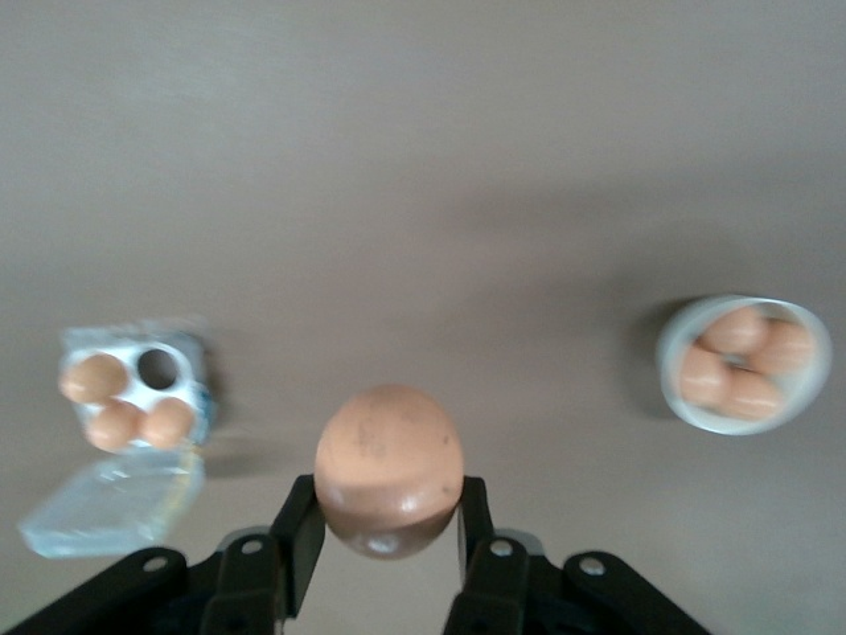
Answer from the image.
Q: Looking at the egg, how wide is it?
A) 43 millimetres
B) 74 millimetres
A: A
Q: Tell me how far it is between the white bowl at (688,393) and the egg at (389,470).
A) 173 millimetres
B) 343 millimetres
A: B
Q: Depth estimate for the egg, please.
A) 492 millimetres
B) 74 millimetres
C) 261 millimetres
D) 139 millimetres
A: D
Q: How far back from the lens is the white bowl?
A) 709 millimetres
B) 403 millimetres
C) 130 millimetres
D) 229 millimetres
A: B
